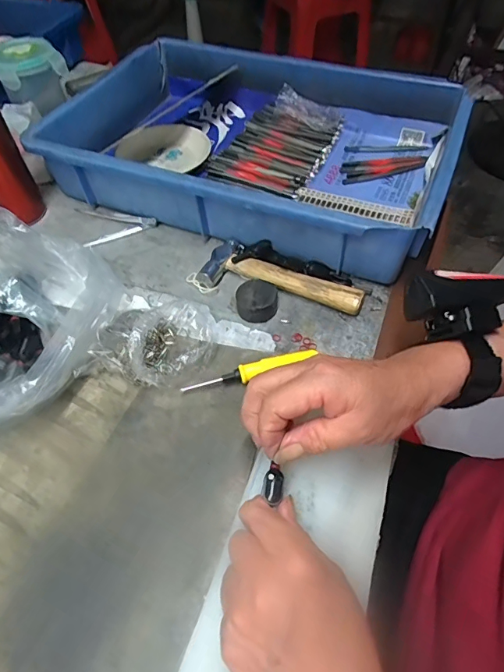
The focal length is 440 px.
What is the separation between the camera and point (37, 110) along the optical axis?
54.8 centimetres

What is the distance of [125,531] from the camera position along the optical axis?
0.996ft

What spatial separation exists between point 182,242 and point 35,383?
22.8cm

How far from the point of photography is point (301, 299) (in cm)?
42.2

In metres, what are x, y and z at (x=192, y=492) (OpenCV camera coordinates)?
(-0.043, 0.113, 0.316)

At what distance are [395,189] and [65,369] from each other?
0.412m

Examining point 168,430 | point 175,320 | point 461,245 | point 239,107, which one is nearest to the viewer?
point 168,430

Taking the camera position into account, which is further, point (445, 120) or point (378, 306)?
point (445, 120)

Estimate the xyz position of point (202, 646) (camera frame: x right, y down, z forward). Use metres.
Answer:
(-0.028, 0.178, 0.251)

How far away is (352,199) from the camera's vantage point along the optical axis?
50.9cm

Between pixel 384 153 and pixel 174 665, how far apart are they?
0.563 meters

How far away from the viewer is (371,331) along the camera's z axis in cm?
39.6

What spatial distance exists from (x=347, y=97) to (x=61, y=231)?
0.396m

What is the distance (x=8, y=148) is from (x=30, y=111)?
0.377 ft

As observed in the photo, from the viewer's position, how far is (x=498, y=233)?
1.463m

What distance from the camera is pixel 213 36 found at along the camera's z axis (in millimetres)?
2202

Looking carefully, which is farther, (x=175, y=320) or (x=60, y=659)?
(x=175, y=320)

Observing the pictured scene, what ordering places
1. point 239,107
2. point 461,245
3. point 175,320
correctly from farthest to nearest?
point 461,245, point 239,107, point 175,320

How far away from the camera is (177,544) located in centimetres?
29.7

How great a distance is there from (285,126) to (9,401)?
45.7 centimetres

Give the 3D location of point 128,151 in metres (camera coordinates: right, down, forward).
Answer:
(-0.167, -0.249, 0.591)

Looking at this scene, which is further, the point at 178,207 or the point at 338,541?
the point at 178,207

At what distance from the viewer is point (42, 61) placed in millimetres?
533
